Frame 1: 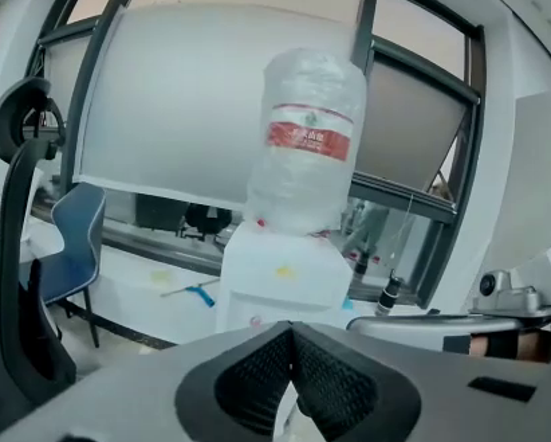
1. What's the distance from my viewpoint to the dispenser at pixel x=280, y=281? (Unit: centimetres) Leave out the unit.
44.4
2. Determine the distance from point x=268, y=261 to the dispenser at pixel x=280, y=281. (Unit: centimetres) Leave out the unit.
5.6
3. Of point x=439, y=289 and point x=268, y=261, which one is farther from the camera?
point x=439, y=289
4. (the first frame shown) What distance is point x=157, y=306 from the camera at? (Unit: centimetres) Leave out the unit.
88.7
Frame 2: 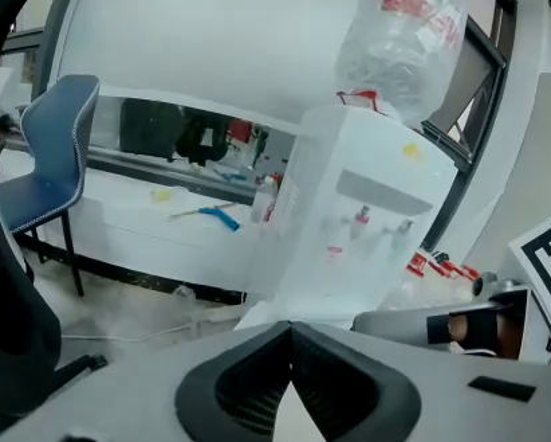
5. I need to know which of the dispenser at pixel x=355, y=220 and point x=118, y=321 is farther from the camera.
point x=118, y=321
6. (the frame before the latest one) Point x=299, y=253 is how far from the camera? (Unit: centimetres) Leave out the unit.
45.3
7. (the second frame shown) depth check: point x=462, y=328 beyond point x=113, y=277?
No
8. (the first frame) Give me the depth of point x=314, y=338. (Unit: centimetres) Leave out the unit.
8.6
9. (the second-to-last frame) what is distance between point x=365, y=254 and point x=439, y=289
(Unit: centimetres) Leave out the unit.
59.6
